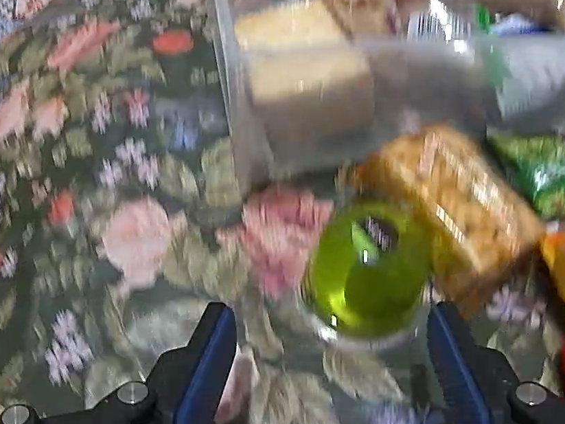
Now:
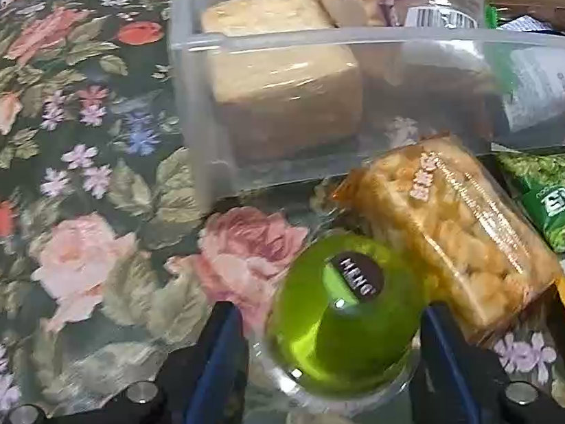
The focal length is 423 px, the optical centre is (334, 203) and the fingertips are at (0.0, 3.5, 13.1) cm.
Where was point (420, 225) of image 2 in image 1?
[425, 195]
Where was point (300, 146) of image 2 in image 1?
[324, 135]
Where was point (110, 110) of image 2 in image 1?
[154, 111]
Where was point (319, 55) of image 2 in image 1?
[338, 60]
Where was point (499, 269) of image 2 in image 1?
[491, 228]
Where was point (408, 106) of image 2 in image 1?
[413, 100]
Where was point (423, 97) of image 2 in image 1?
[426, 93]
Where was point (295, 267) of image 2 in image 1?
[327, 230]
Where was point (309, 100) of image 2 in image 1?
[331, 97]
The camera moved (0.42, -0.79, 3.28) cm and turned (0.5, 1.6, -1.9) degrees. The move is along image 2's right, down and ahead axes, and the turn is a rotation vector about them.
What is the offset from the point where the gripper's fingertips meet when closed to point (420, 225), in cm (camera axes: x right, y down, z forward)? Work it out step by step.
Same point in image 1: (425, 195)
Lens distortion: small
Corrected for the turn = (425, 195) rotated by (-0.5, -1.6, 1.9) degrees = (413, 202)
Disparity in y = 202 − 225 = -23 px
Pixels from centre = 202 − 203 = -1 px
Depth = (focal length × move down − pixels from centre × move ahead) ÷ disparity = (423 × (-0.79) − (-1) × 3.28) ÷ (-23) = (-334.17 − (-3.28)) ÷ (-23) = -330.89 ÷ (-23) = 14.4 cm
Right of the camera = (x − centre x) × depth ÷ focal length = (420 − 334) × 14.4 ÷ 423 = 2.9 cm
Down from the camera = (y − centre y) × depth ÷ focal length = (225 − 203) × 14.4 ÷ 423 = 0.7 cm
From the fingertips = (right, down, depth) − fingertips = (2.9, 0.7, 14.4) − (0.0, 3.5, 13.1) = (2.9, -2.8, 1.3) cm
If I closed now, would that point be between the fingertips? no
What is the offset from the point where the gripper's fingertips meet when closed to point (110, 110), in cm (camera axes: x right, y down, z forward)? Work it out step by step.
Same point in image 1: (154, 111)
Lens distortion: too large to triangulate
Estimated depth ≈ 18.2 cm
Right of the camera ≈ -10.9 cm
Down from the camera ≈ -4.5 cm
From the fingertips = (right, down, depth) − fingertips = (-10.9, -4.5, 18.2) − (0.0, 3.5, 13.1) = (-10.9, -8.0, 5.1) cm
If I closed now, would that point be between the fingertips? no
